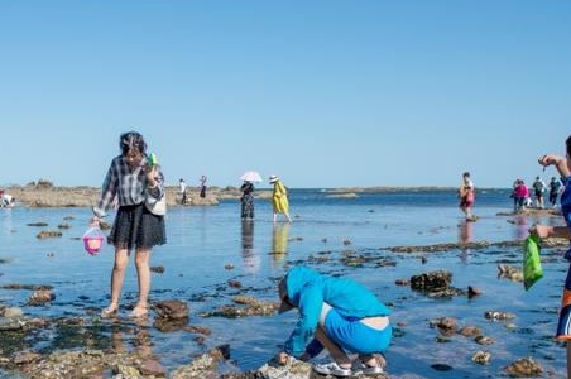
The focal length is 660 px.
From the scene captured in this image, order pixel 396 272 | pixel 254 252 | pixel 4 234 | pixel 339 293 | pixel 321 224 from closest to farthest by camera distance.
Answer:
pixel 339 293, pixel 396 272, pixel 254 252, pixel 4 234, pixel 321 224

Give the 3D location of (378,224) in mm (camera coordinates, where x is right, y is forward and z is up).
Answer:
(4830, 34120, -1808)

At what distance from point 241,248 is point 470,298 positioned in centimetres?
978

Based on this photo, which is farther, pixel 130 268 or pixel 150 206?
pixel 130 268

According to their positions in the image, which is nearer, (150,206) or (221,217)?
(150,206)

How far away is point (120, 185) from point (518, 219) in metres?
30.0

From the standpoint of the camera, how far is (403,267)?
1532 cm

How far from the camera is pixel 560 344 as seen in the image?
8.01 metres

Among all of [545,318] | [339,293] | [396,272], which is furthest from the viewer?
[396,272]

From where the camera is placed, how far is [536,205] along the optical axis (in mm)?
47681

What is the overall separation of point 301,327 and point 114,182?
4.43 meters

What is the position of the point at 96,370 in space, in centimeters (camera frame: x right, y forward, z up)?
(-191, 674, -183)

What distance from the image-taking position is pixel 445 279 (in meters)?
12.0

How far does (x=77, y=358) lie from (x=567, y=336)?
4.77 metres

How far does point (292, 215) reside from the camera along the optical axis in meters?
45.0

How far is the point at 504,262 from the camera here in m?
16.0

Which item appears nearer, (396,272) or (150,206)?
(150,206)

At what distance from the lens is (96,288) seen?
12.2 meters

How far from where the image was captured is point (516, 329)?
8.86m

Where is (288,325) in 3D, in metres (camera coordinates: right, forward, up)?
(0.05, 9.05, -1.86)

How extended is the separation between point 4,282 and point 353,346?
8.72 meters

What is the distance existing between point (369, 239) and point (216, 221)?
43.3 ft

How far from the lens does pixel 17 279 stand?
13.2 m
